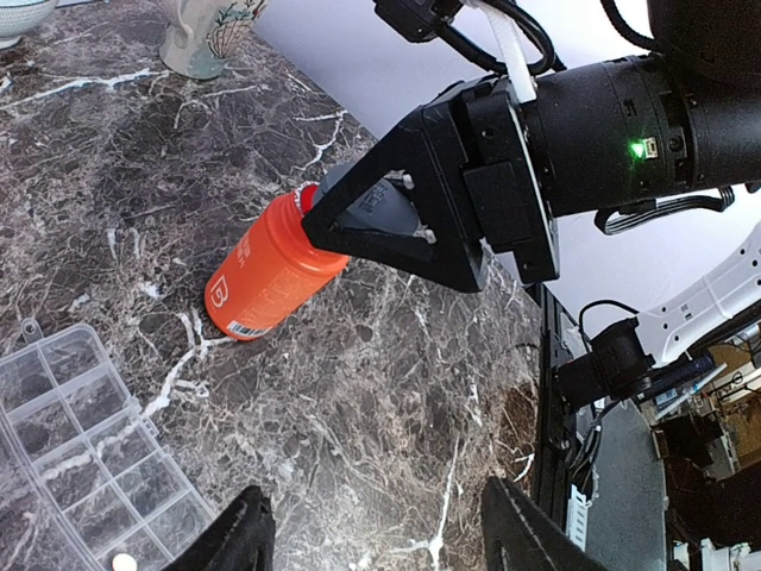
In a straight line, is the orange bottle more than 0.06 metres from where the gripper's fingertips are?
yes
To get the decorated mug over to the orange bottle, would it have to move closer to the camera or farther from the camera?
closer
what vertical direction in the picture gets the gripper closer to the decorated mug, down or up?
up
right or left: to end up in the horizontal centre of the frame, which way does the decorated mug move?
right
